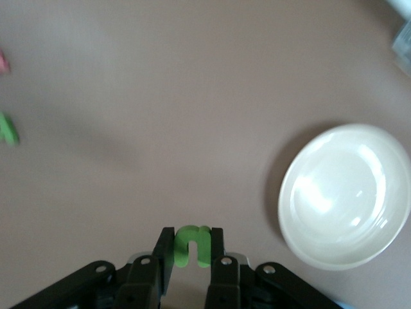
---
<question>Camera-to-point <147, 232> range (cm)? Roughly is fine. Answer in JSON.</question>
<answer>{"result_cm": 33}</answer>
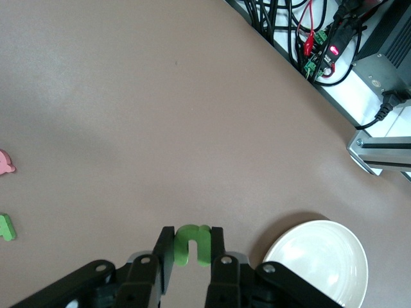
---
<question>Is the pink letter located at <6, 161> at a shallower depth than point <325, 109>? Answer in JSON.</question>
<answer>{"result": true}</answer>
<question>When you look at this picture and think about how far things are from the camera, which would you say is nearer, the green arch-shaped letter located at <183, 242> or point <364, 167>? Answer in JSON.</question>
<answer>{"result": "green arch-shaped letter located at <183, 242>"}</answer>
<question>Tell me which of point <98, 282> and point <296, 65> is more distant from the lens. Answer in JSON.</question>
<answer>{"result": "point <296, 65>"}</answer>
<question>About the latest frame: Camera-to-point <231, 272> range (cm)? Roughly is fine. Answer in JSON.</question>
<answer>{"result_cm": 11}</answer>
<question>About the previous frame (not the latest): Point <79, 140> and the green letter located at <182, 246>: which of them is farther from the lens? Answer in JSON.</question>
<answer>{"result": "point <79, 140>"}</answer>
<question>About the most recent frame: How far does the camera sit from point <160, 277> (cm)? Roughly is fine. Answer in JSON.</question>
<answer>{"result_cm": 12}</answer>
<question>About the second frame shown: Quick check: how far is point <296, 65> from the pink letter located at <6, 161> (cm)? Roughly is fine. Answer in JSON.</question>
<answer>{"result_cm": 42}</answer>
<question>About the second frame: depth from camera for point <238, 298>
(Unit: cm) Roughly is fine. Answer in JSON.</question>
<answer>{"result_cm": 9}</answer>
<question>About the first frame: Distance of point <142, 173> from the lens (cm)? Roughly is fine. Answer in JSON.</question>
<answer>{"result_cm": 32}</answer>
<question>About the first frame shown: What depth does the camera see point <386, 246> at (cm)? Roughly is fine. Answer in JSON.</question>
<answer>{"result_cm": 36}</answer>
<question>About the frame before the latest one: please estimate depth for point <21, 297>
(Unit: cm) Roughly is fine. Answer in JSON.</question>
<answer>{"result_cm": 32}</answer>
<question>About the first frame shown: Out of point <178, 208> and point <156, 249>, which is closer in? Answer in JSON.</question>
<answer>{"result": "point <156, 249>"}</answer>
